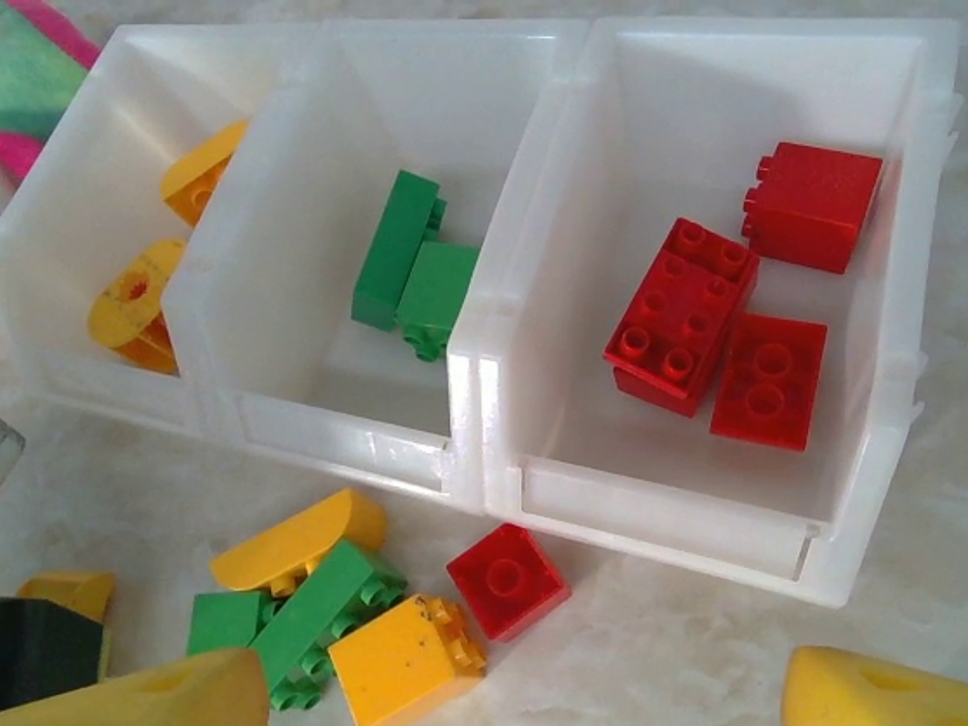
- Is the yellow lego @ x=400, y=660 to the right of the tool center point of the end effector? (Y/N)
- N
- Quick one: left or right to line the gripper up with the containers @ x=487, y=348?
- left
- If the loose red lego @ x=508, y=582 marks the destination, how far should the yellow lego @ x=400, y=660 travel left/right, up/down and forward/back as the camera sees it? No need to be exact.
- right: 36 millimeters, up: 24 millimeters, forward: 12 millimeters
- On the screen, which way vertically is the containers @ x=487, y=348 from the yellow lego @ x=400, y=660? Up or down?
- up
- Would advancing the gripper 200 millimeters along its pointing direction carry the fingertips beyond the point level with the containers @ x=487, y=348? (Y/N)
- Y
